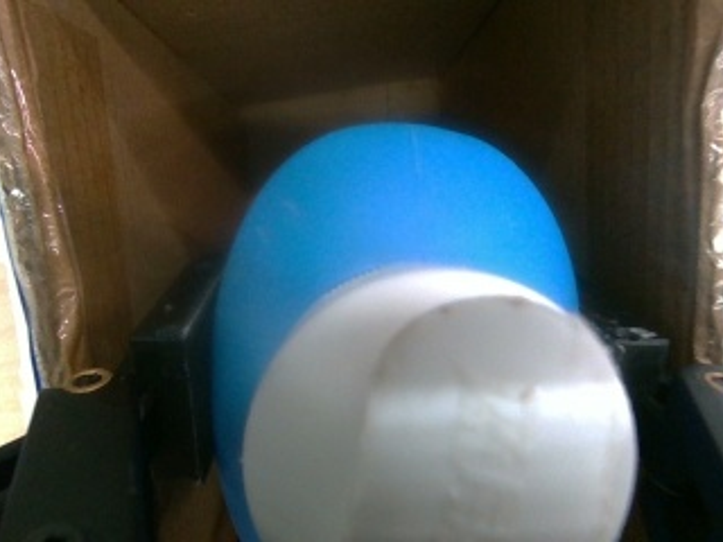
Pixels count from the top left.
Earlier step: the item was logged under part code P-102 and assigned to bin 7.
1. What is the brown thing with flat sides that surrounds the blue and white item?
A cardboard box
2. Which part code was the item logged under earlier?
The item was logged under part code P-102.
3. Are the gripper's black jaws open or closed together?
Open, with the jaws apart
4. The brown box walls located at <127, 125> from the point at <665, 333>, distance, in centimeters? Digits only.
10.3
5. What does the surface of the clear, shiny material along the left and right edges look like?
It looks wrinkled and crinkly, with bright glints of light.
